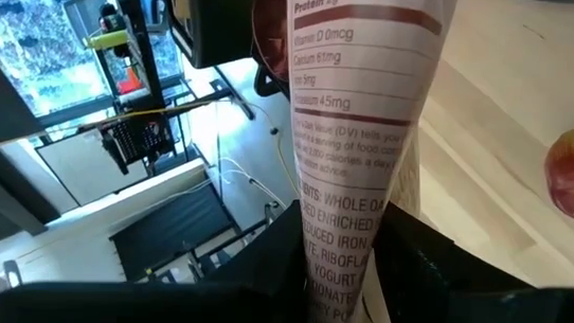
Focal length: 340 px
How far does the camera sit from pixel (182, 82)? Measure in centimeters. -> 414.3
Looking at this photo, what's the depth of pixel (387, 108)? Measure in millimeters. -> 66
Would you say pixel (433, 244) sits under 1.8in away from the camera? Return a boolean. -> False
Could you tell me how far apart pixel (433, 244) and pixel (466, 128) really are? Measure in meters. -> 0.353
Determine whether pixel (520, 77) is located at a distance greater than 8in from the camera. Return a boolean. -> True
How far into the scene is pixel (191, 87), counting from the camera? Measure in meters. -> 4.072
